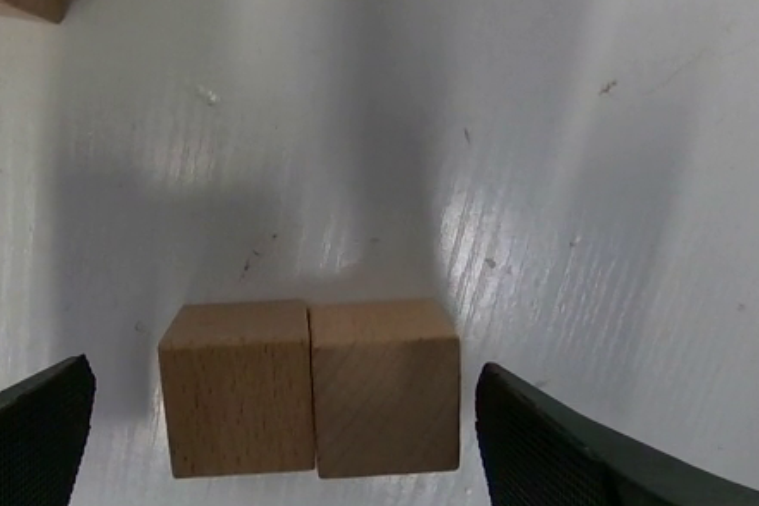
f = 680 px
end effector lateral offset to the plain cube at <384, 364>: 0.8 in right
